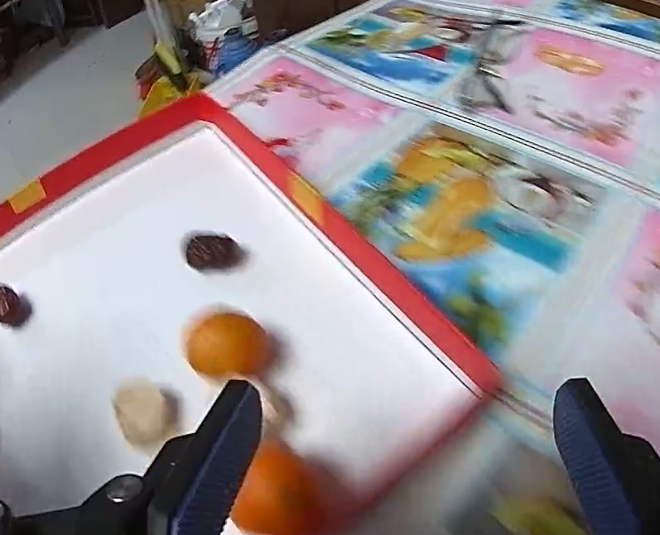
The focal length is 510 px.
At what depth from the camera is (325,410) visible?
0.185 metres

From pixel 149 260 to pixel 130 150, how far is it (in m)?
0.093

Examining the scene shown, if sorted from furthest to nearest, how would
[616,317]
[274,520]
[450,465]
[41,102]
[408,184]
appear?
[41,102] → [408,184] → [616,317] → [450,465] → [274,520]

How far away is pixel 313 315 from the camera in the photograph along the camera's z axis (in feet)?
0.699

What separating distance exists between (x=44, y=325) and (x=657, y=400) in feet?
0.919

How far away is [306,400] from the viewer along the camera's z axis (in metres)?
0.188

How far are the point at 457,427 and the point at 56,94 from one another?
9.673 ft

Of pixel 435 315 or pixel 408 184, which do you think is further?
pixel 408 184

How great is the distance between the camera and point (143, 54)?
2474mm

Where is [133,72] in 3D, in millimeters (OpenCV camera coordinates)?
(-1026, -972, 2332)

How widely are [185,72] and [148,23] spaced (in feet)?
4.431

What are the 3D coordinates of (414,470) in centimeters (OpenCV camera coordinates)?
(2.8, 7.1, 16.7)

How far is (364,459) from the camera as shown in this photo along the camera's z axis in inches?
6.67

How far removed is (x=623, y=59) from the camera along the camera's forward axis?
299mm

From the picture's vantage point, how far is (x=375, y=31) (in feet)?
1.268

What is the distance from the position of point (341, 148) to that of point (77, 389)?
0.196 metres

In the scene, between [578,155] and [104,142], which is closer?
[578,155]

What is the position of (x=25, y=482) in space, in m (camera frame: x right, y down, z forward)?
(-0.135, 0.091, 0.178)

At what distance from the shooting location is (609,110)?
281mm

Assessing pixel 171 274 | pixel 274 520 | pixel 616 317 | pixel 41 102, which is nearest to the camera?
pixel 274 520

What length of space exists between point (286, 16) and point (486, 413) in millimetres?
1529

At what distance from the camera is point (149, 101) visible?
1.929 m

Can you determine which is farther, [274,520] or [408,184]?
[408,184]
